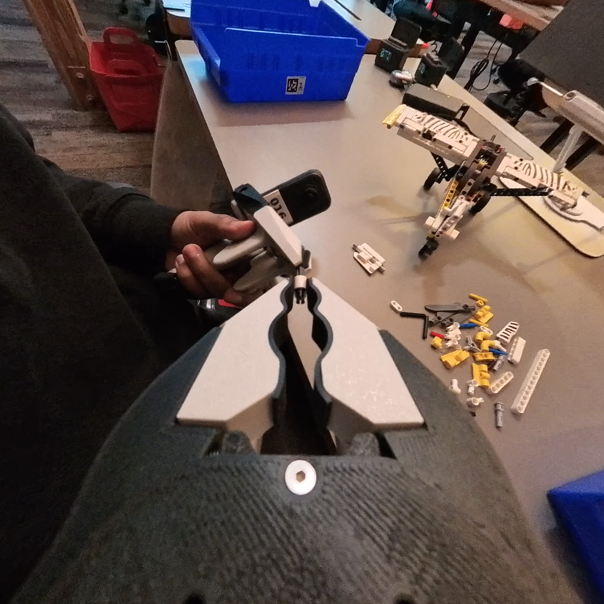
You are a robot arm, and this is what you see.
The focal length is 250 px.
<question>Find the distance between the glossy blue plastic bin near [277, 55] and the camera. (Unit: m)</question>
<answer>Around 0.441 meters.</answer>
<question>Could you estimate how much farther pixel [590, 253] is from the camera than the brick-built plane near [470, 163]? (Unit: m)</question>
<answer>That's about 0.082 meters.</answer>
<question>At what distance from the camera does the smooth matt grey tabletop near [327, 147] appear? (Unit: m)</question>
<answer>That's 0.462 meters.</answer>
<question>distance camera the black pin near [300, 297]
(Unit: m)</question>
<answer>Estimated at 0.144 meters.</answer>
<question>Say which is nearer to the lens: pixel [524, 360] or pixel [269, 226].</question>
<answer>It looks like pixel [269, 226] is nearer.</answer>
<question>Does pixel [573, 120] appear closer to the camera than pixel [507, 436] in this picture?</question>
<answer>no</answer>
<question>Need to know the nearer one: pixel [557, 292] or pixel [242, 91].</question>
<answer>Pixel [557, 292] is closer to the camera.</answer>
